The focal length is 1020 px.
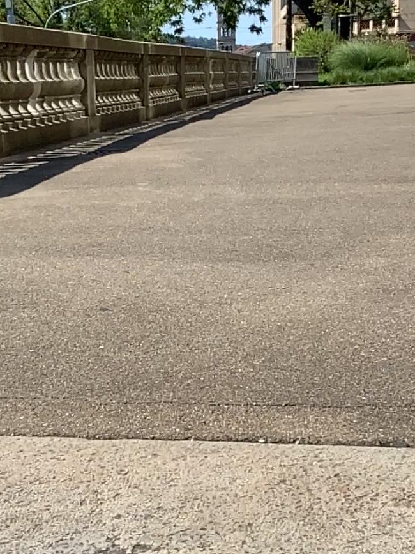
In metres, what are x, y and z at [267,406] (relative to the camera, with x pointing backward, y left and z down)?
(-2.01, -0.12, 0.26)

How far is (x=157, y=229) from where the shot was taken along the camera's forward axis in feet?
14.2

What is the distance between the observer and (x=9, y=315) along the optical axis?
2845 millimetres

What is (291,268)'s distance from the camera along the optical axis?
11.2 feet

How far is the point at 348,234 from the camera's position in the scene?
4.01 metres

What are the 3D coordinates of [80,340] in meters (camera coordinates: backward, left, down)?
(-2.57, 0.32, 0.16)

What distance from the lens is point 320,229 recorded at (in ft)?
13.6

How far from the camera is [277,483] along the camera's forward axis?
1.68m

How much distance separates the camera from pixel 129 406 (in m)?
2.02

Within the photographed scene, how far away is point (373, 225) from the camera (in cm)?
418

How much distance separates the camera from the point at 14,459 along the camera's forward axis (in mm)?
1804
